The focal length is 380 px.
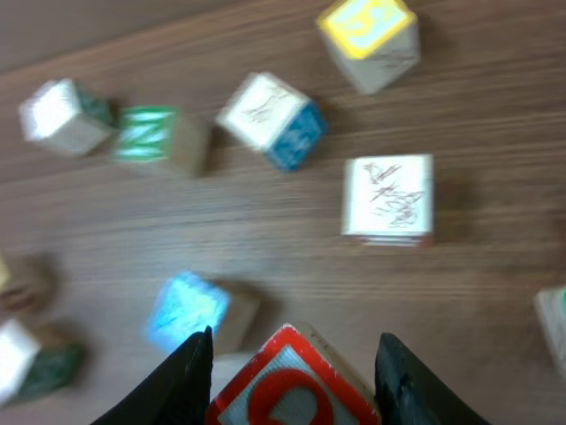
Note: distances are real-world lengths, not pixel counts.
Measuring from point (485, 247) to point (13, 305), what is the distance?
0.856 ft

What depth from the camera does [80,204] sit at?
24.8cm

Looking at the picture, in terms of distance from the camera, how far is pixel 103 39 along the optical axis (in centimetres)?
27.7

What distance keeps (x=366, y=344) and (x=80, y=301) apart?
0.169m

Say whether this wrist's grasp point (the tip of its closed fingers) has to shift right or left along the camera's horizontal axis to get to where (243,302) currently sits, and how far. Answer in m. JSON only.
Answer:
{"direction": "left", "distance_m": 0.021}

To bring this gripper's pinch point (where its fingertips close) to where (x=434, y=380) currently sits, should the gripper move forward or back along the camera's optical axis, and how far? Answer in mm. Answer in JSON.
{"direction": "back", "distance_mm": 27}

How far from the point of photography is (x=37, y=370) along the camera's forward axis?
20.1cm

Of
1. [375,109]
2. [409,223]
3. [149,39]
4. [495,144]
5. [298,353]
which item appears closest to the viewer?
[298,353]

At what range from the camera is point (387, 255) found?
0.551 feet

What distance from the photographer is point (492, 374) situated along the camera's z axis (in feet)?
0.470

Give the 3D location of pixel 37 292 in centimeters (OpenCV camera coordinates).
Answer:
(-15.1, 4.9, 23.8)

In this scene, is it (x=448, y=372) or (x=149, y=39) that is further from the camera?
(x=149, y=39)

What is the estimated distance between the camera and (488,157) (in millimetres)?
161

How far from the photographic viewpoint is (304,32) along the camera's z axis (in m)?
0.211

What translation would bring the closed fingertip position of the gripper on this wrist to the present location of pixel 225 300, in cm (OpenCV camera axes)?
(-2.7, 0.2, 6.7)

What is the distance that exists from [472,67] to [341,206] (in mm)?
87

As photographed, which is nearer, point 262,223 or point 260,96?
point 260,96

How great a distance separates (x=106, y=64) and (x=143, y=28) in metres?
0.036

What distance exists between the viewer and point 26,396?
0.203 m

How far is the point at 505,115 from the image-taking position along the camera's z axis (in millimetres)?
162

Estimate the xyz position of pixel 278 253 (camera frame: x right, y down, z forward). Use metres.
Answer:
(-0.002, 0.020, 0.188)

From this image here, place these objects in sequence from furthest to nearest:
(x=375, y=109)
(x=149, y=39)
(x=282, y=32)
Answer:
(x=149, y=39) > (x=282, y=32) > (x=375, y=109)

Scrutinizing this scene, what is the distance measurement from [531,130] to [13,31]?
33.1 cm

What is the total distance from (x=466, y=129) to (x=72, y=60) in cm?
27.4

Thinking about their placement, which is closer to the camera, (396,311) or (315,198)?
(396,311)

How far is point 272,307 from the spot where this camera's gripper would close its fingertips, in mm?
89

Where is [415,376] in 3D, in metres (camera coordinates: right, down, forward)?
(0.024, 0.030, 0.069)
